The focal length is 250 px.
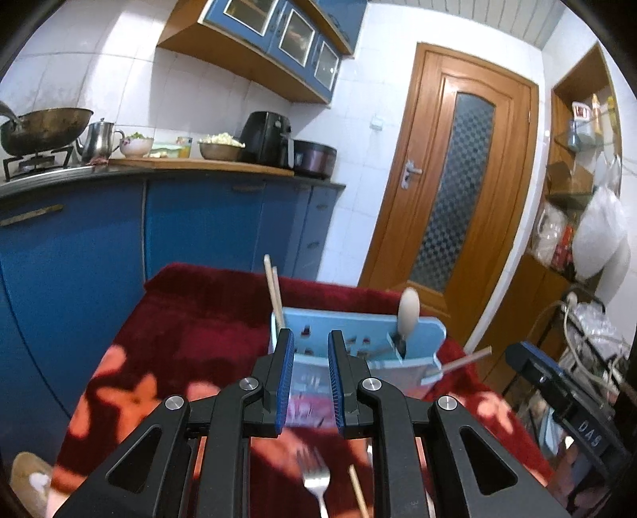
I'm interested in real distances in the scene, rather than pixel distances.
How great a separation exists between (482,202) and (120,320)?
171.2 cm

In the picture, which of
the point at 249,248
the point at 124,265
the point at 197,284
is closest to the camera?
the point at 197,284

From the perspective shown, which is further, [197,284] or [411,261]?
[411,261]

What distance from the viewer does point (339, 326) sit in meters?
0.240

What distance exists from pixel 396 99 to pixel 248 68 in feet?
2.917

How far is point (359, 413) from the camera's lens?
0.070 metres

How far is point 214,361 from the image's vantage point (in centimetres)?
27.0

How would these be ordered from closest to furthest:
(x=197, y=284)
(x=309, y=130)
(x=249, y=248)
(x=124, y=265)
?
(x=197, y=284), (x=124, y=265), (x=249, y=248), (x=309, y=130)

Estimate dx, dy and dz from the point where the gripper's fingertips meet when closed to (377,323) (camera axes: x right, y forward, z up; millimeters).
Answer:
(67, 116, -18)

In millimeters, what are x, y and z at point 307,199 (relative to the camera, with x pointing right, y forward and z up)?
(-25, 1183, 364)

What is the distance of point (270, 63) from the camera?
2.598ft

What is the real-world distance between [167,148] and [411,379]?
106.7cm

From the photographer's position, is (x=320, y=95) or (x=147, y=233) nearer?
(x=147, y=233)

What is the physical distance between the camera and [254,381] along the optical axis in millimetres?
76

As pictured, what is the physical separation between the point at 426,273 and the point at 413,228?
0.294 m

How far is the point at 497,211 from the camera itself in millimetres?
1115

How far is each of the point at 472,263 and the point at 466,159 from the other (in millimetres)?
623

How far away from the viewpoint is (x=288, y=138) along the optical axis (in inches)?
40.94

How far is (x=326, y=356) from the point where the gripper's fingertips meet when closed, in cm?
13.6

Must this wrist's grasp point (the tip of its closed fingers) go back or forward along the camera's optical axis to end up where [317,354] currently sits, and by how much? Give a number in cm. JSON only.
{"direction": "forward", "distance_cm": 12.2}

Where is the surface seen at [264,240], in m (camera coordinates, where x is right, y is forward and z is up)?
(-0.197, 0.975, 0.131)

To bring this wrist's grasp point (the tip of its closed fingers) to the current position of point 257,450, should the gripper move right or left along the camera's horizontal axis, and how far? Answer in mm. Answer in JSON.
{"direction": "left", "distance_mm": 51}

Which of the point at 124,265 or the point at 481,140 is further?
the point at 481,140

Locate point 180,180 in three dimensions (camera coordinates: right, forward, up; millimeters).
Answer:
(-329, 516, 230)

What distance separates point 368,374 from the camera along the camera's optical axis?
3.41 inches

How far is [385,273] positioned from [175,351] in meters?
1.425

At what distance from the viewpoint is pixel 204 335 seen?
0.304 metres
